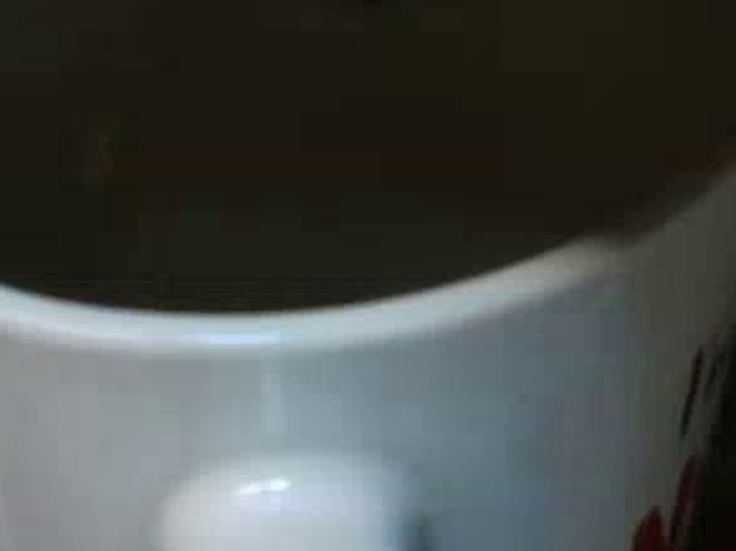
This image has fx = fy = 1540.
- From this vantage point, how far off is the point at (623, 276)?
- 10.6 cm
- depth from camera for the point at (302, 435)
- 10.3 cm
- Estimate the camera's range to the point at (684, 319).
- 11.6 cm
- From the camera, how far is the point at (552, 511)?
- 11.7 cm
- the point at (552, 16) further than 30 cm from cam
Return a boolean.
- false
